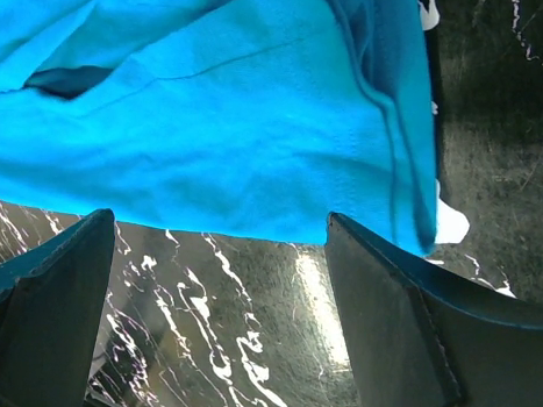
The teal cloth at (185,52) sits on which side of the fingers, left or right?
Answer:
To center on the teal cloth at (185,52), the arm must translate left.
How much more must the gripper move forward for its fingers to be level with the teal cloth at (185,52) (centimeters)?
Answer:
Depth-wise, along the approach, the teal cloth at (185,52) lies in front of the fingers by 5.9 centimeters.
